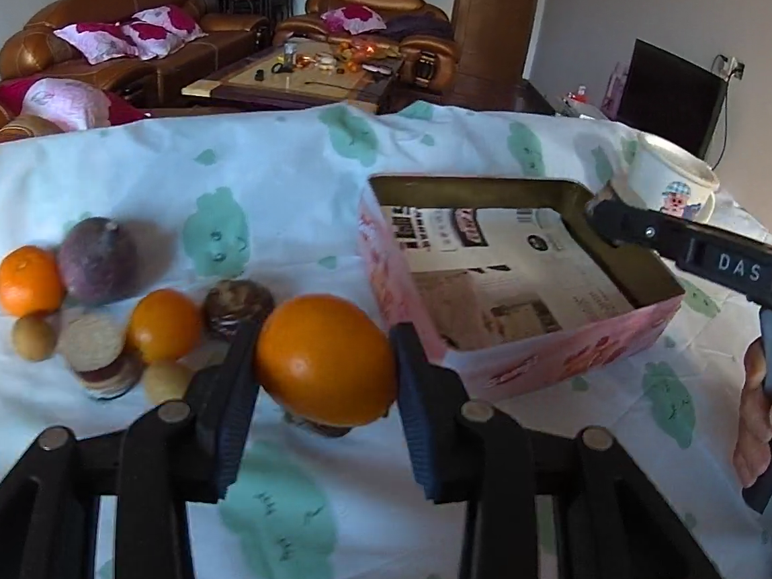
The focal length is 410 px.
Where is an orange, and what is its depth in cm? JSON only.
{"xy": [324, 360], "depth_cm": 9.5}
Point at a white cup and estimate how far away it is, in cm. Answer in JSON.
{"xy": [671, 181], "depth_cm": 26.3}
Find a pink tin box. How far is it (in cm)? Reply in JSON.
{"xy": [506, 369], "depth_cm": 17.0}
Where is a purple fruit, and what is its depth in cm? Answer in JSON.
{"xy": [96, 257], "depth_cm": 19.9}
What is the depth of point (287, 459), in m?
0.158
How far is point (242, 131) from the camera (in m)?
0.285
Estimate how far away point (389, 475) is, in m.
0.155
